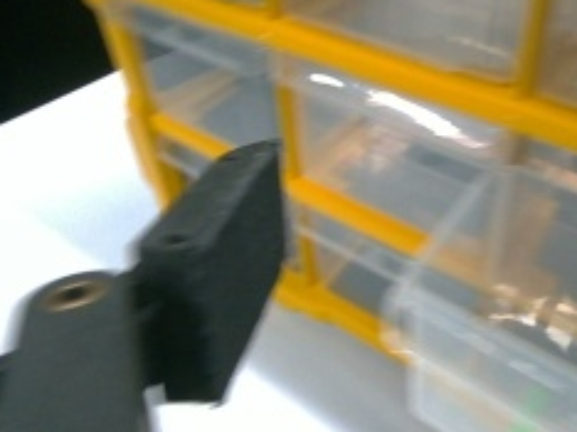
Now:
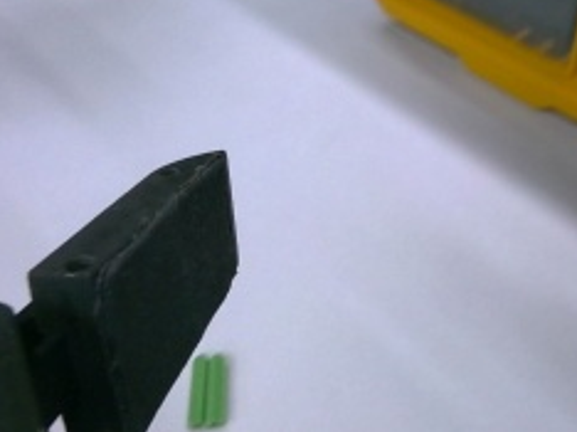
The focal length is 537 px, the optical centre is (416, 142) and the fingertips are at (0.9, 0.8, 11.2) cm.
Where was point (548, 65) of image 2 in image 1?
[293, 279]
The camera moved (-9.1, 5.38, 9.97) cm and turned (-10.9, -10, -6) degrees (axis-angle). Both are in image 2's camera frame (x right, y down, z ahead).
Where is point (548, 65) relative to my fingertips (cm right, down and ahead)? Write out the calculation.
In image 1: (293, 279)
Lens distortion: small
Without the rotation = (293, 279) rotated by (10.9, 10, 6) degrees = (383, 164)
Parallax in x = 383 - 548 = -165 px
Pixels from centre = 383 - 416 = -33 px
Depth = (focal length * move right - pixels from centre * move ahead) / parallax = (537 * (-9.1) - (-33) * 9.97) / (-165) = (-4886.7 - (-329.01)) / (-165) = -4557.69 / (-165) = 27.6 cm
Right of the camera = (x - centre x) * depth / focal length = (548 - 416) * 27.6 / 537 = 6.8 cm
Down from the camera = (y - centre y) * depth / focal length = (65 - 142) * 27.6 / 537 = -4.0 cm
From the fingertips = (right, down, depth) - fingertips = (6.8, -4.0, 27.6) - (0.9, 0.8, 11.2) = (5.9, -4.8, 16.4) cm
Would closing now pinch that exact spot? no
